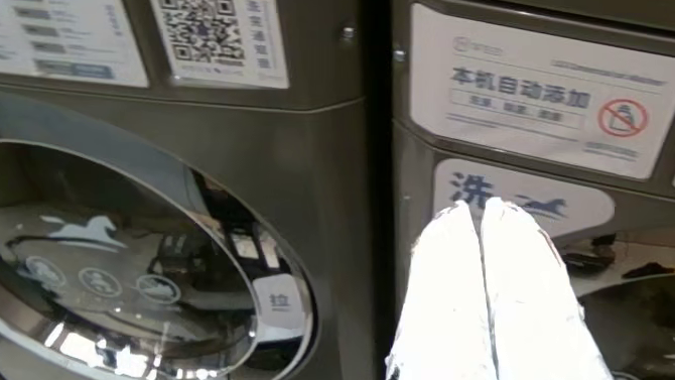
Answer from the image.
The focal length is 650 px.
Let me know the depth of pixel <19, 122>. Answer in centimeters. Answer: 67.0
Let me know the depth of pixel <559, 7>. Answer in centimeters. Answer: 40.6
Let me know the depth of pixel <447, 9>. Answer in centimeters. Answer: 44.2
Let me know the depth of pixel <242, 231>. Answer in centimeters. Answer: 70.5
Let me know the depth of pixel <99, 296>. Answer in centimeters. Answer: 87.0
Let me know the depth of pixel <122, 43>. Answer in centimeters. Answer: 55.7
I'd like the distance from the camera to pixel <125, 254>. Answer in centimeters. Answer: 79.8
